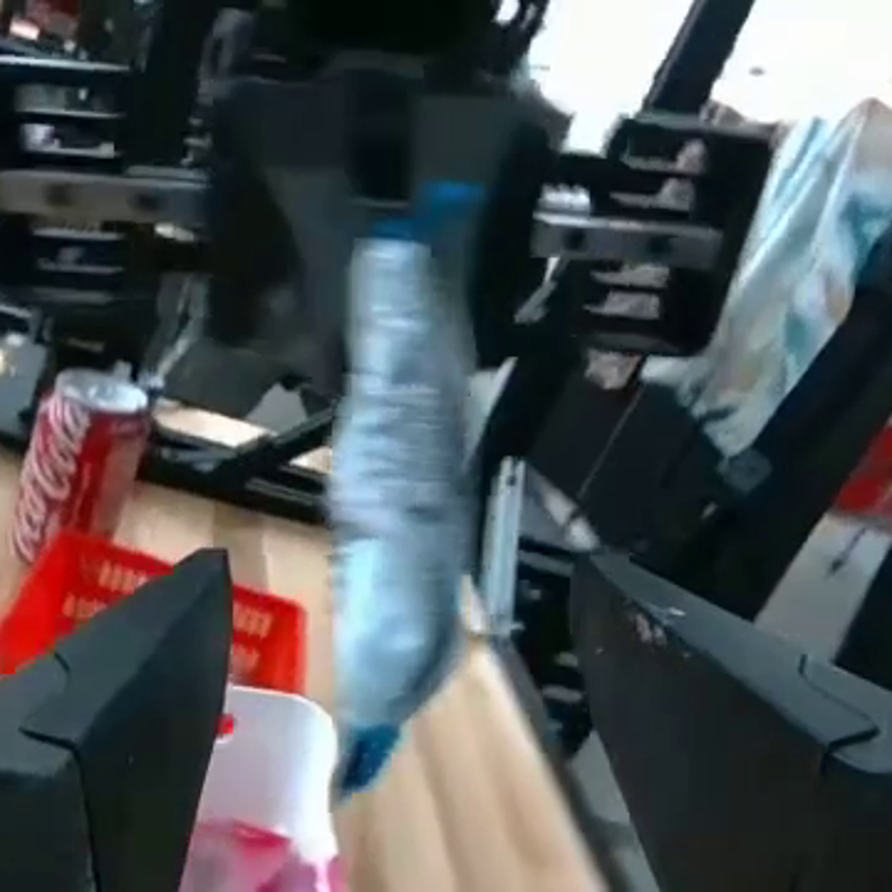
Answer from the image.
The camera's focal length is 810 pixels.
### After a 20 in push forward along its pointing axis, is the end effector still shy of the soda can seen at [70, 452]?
No.

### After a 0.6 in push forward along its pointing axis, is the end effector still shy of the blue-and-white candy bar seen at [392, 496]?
Yes.

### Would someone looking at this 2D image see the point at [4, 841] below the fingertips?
Yes.

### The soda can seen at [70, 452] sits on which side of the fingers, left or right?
Left.

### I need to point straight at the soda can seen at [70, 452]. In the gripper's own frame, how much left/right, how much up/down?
Left by 6.6 in, down by 4.1 in.

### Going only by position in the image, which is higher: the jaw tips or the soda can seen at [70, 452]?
The soda can seen at [70, 452].

